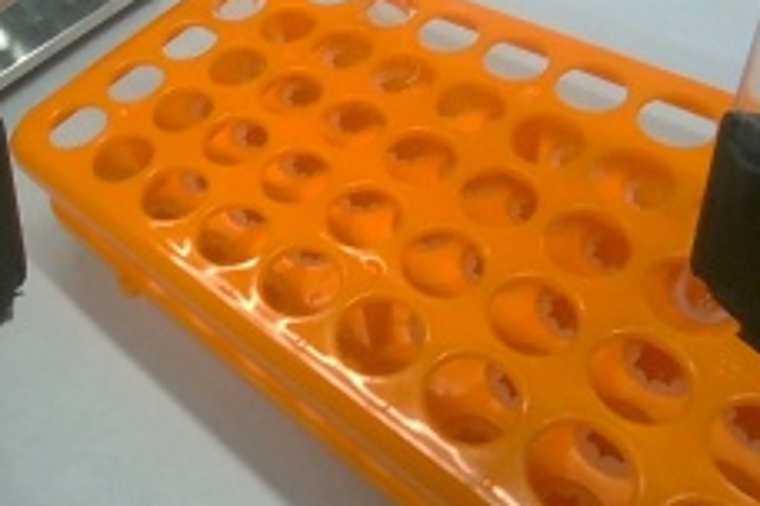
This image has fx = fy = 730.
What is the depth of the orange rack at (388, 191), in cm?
17.8
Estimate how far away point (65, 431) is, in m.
0.20
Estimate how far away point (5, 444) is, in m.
0.20
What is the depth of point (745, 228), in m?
0.08
